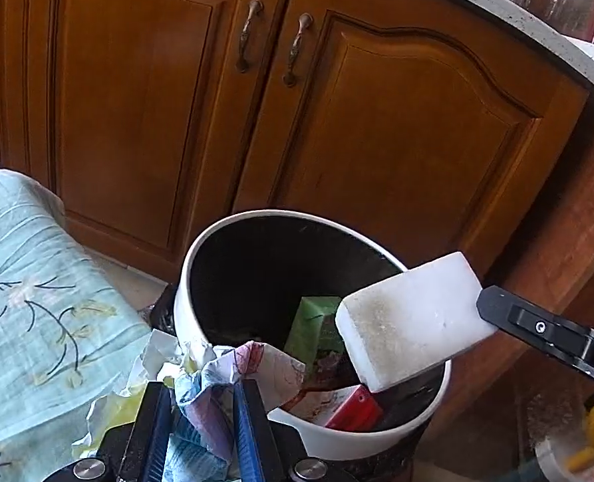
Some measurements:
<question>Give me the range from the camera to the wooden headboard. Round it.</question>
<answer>I can't see the wooden headboard here.</answer>
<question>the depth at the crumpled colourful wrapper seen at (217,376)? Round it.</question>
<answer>The crumpled colourful wrapper seen at (217,376) sits about 12 centimeters away.</answer>
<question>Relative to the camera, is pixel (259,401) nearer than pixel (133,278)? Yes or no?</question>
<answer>Yes.</answer>
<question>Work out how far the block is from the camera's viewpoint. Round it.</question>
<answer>About 20 centimeters from the camera.</answer>
